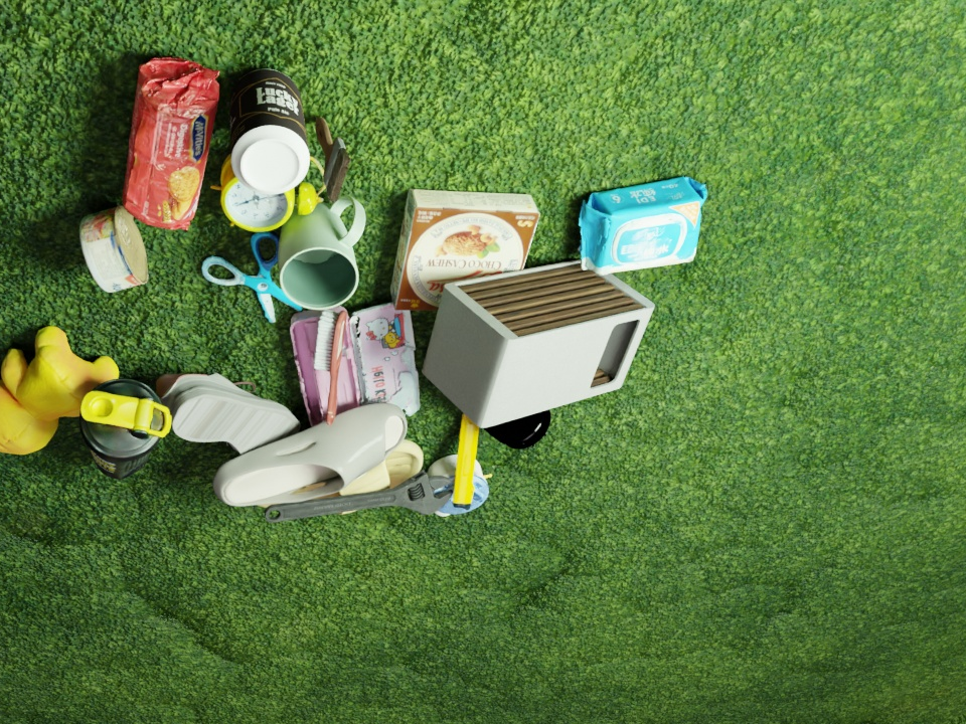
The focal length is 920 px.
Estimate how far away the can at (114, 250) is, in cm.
97.7
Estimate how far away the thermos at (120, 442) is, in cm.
111.5
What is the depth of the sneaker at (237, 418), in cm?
117.9
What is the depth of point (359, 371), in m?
1.157
